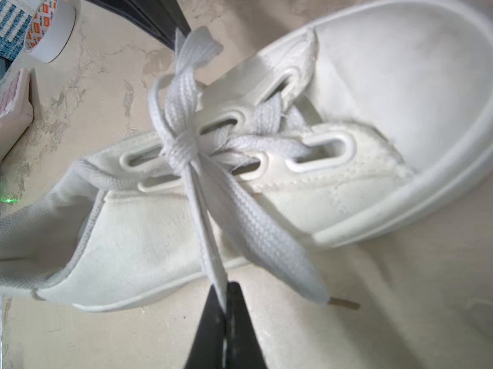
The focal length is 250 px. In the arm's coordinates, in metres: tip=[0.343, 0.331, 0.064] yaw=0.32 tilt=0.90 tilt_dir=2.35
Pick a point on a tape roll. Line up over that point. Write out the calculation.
Tape roll: pixel (50, 27)
Where the gripper would land: (266, 283)
Error right in the image ≈ -0.280 m
Error up in the image ≈ 0.280 m
Image right, in the arm's axes = (cos(yaw), sin(yaw)) = (cos(0.32), sin(0.32)) = (0.949, 0.315)
Image up, in the arm's axes = (-sin(yaw), cos(yaw)) = (-0.315, 0.949)
Move = error right × image right + error up × image up = -0.280 × (0.949, 0.315) + 0.280 × (-0.315, 0.949) = (-0.354, 0.178) m
Target = tip + move = (0.343, 0.331) + (-0.354, 0.178) = (-0.011, 0.509) m
Distance to move = √((-0.354)² + 0.178²) = 0.396 m
Lined up before the move (within 0.02 m)? 0.396 ≥ 0.02, so no
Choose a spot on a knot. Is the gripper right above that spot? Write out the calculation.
Knot: pixel (181, 145)
Where the gripper would land: (266, 283)
Error right in the image ≈ -0.005 m
Error up in the image ≈ 0.052 m
Image right, in the arm's axes = (cos(yaw), sin(yaw)) = (cos(0.32), sin(0.32)) = (0.949, 0.315)
Image up, in the arm's axes = (-sin(yaw), cos(yaw)) = (-0.315, 0.949)
Move = error right × image right + error up × image up = -0.005 × (0.949, 0.315) + 0.052 × (-0.315, 0.949) = (-0.021, 0.048) m
Target = tip + move = (0.343, 0.331) + (-0.021, 0.048) = (0.322, 0.379) m
Distance to move = √((-0.021)² + 0.048²) = 0.052 m
Lined up (within 0.02 m)? 0.052 ≥ 0.02, so no
